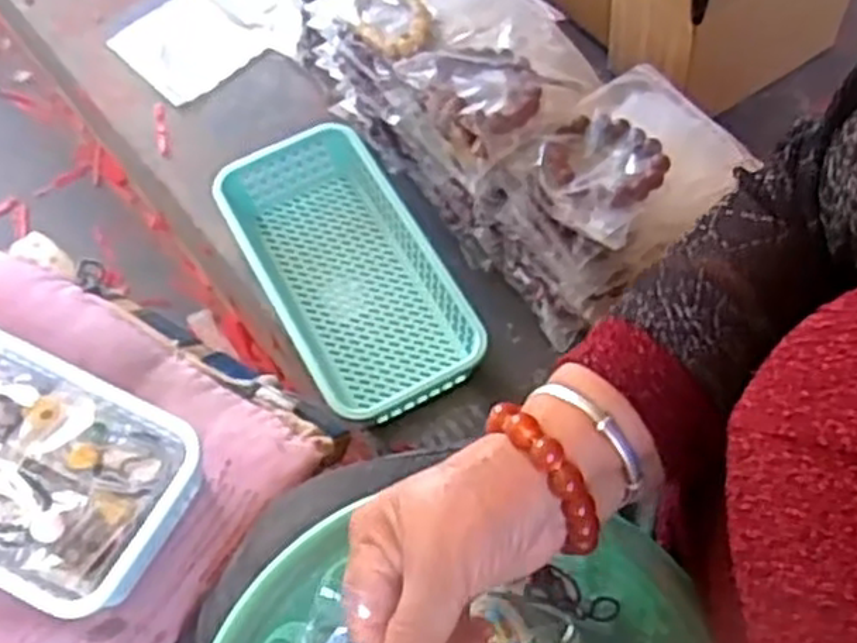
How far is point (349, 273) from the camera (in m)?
0.72
